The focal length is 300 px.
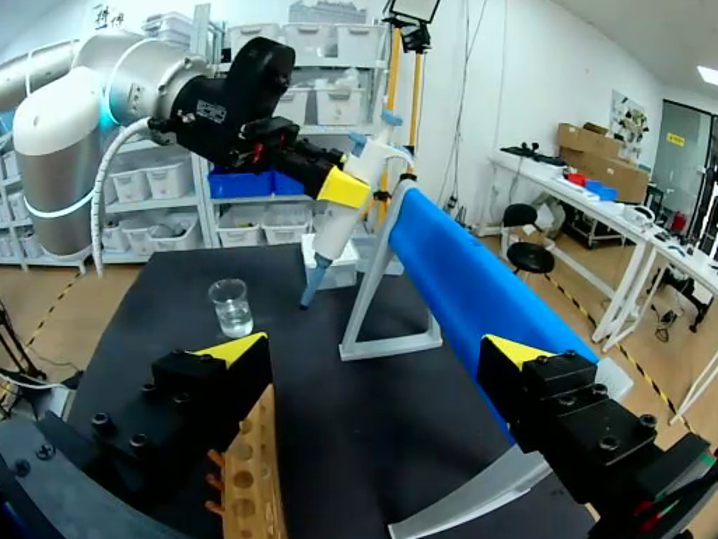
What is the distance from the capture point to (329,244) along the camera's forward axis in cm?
28.3

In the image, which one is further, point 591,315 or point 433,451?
point 591,315

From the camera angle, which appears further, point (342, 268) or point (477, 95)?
point (477, 95)

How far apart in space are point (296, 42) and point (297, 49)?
47mm

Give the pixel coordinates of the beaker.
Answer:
(230, 307)

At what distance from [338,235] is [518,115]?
114.84 inches

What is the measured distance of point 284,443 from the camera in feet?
1.042

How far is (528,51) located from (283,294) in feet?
10.078

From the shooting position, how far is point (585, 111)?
91.59 inches

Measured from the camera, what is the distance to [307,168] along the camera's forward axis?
0.706 feet

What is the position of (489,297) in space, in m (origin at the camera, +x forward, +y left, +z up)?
(0.172, -0.081, -0.019)

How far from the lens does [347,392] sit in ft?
1.286

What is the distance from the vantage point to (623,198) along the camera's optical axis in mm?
2001

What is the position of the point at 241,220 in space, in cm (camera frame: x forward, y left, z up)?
(203.0, 86.7, 34.1)

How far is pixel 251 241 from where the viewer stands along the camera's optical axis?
1838 mm

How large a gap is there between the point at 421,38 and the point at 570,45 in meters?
2.200

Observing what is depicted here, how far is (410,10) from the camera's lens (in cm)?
111.3

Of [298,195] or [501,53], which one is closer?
[298,195]
